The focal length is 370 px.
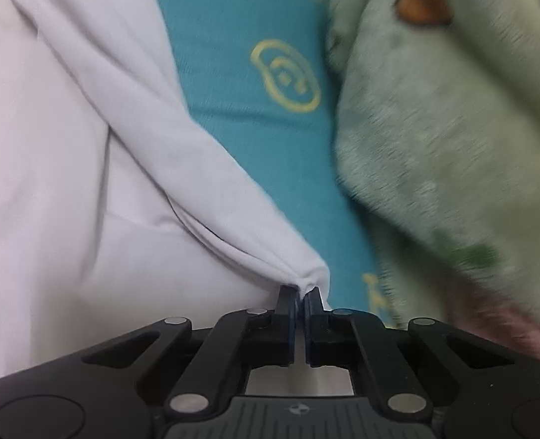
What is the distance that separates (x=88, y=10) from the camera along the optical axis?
0.533ft

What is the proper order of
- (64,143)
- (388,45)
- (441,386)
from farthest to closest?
1. (388,45)
2. (64,143)
3. (441,386)

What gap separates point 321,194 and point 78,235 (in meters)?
0.161

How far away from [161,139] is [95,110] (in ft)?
0.129

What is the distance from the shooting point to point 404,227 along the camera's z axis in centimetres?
23.9

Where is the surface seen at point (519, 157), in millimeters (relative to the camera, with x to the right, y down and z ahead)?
(143, -35, 177)

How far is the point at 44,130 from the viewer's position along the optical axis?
0.146m

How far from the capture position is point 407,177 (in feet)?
0.745

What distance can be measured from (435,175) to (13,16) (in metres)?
0.274

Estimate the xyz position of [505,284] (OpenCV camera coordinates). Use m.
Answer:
(0.138, 0.040, 0.185)

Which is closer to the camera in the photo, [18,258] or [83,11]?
[18,258]

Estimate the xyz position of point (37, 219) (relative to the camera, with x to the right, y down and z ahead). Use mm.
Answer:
(-98, 1, 134)

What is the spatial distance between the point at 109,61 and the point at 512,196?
23.0 centimetres

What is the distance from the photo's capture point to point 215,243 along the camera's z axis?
16.9 centimetres

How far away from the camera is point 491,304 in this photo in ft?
0.669

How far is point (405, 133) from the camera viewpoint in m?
0.225

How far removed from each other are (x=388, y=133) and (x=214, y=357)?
202 mm

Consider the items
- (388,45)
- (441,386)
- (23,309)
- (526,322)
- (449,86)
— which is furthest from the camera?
(388,45)

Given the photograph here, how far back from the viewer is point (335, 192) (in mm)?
261

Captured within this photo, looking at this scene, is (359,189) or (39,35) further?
(359,189)

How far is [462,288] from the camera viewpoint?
22.9 centimetres

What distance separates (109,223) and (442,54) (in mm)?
223
